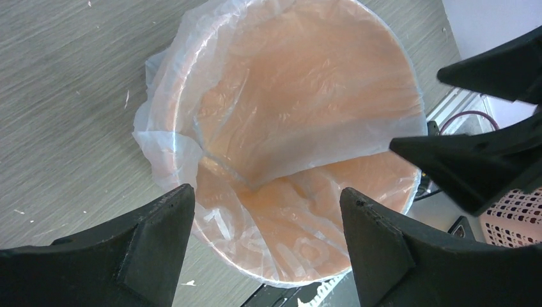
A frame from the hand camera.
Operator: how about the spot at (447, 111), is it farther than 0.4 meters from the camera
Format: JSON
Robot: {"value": true}
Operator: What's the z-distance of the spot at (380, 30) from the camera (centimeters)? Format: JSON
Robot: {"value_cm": 23.5}
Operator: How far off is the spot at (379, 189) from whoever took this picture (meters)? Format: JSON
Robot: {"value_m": 0.285}
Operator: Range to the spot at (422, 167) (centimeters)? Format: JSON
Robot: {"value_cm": 21.5}
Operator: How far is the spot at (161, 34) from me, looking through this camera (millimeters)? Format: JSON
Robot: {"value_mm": 382}
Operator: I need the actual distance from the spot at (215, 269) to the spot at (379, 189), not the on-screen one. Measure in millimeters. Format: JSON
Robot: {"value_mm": 303}
